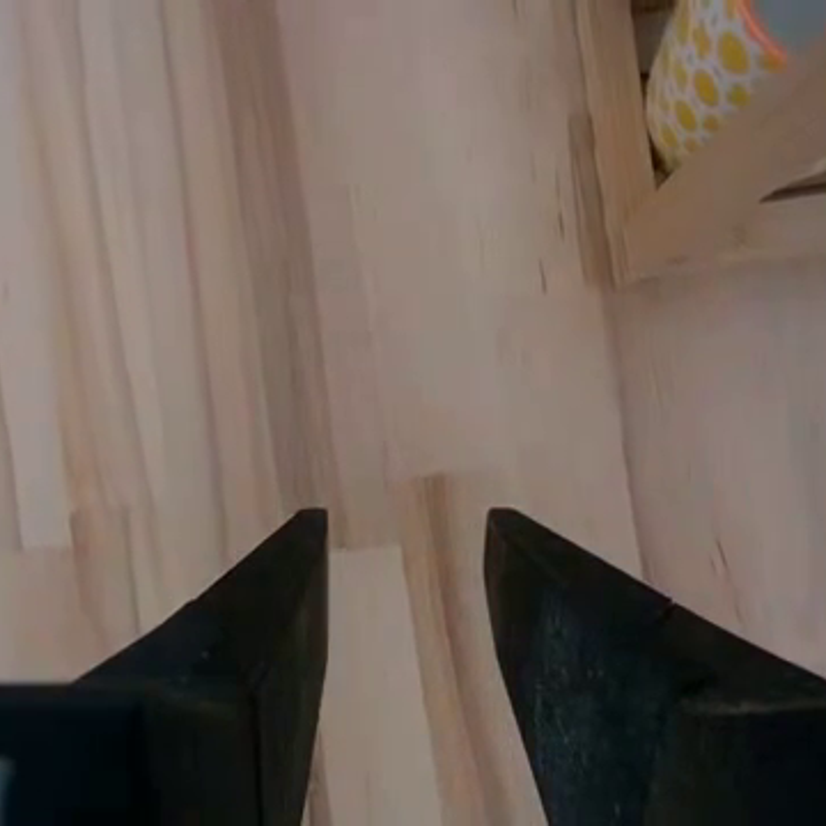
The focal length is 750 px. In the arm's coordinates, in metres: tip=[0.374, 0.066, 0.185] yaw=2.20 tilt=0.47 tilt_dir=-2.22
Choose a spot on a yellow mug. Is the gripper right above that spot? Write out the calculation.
Yellow mug: pixel (730, 37)
Spot straight below the gripper: (449, 515)
Gap right in the image ~ 0.081 m
Gap up in the image ~ 0.133 m
Image right, in the arm's axes = (cos(yaw), sin(yaw)) = (cos(2.20), sin(2.20)) = (-0.589, 0.808)
Image up, in the arm's axes = (-sin(yaw), cos(yaw)) = (-0.808, -0.589)
Move = gap right * image right + gap up * image up = 0.081 * (-0.589, 0.808) + 0.133 * (-0.808, -0.589) = (-0.155, -0.013) m
New position = tip + move = (0.374, 0.066) + (-0.155, -0.013) = (0.219, 0.053) m
Length of the move = sqrt((-0.155)**2 + (-0.013)**2) = 0.156 m
Lined up (within 0.02 m)? 0.156 >= 0.02, so no
